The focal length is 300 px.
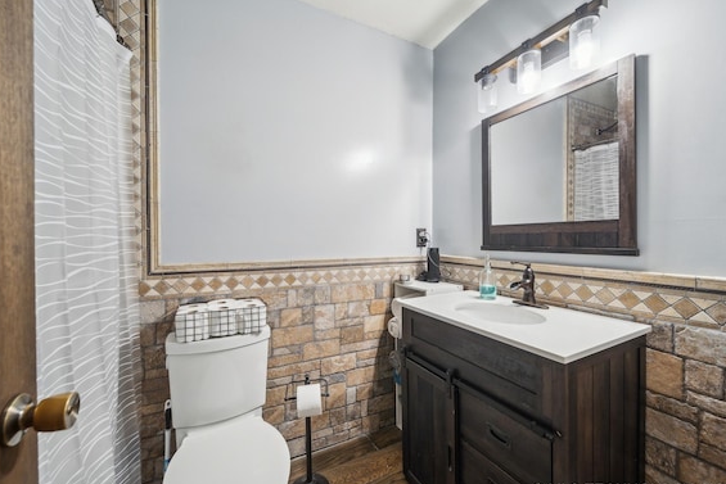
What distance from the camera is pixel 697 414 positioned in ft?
3.43

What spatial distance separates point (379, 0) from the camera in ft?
5.67

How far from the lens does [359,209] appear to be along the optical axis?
6.34ft

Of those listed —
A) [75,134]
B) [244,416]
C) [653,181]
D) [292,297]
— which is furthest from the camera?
[292,297]

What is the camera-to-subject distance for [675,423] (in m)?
1.09

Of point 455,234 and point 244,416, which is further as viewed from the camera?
point 455,234

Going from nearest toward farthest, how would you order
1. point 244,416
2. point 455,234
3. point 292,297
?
point 244,416
point 292,297
point 455,234

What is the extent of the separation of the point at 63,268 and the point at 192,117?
0.93 meters

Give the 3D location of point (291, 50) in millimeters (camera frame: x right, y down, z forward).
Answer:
(-419, -1109, 1700)

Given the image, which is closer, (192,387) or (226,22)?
(192,387)

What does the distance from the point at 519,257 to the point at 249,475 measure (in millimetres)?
1555

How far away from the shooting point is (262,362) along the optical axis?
145 cm

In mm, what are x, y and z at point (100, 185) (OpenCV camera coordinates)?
(-967, -210, 1084)

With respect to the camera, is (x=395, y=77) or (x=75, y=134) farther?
(x=395, y=77)

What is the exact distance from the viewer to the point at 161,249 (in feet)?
4.76

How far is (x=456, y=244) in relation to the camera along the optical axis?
2040mm

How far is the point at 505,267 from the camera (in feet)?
5.58

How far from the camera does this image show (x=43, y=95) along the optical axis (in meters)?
0.78

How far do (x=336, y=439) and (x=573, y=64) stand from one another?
90.9 inches

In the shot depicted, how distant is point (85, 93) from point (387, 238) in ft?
5.25

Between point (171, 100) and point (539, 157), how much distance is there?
6.11ft

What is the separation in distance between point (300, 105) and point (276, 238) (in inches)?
30.8

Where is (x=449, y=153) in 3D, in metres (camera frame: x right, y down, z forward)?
(0.58, -0.61, 2.06)
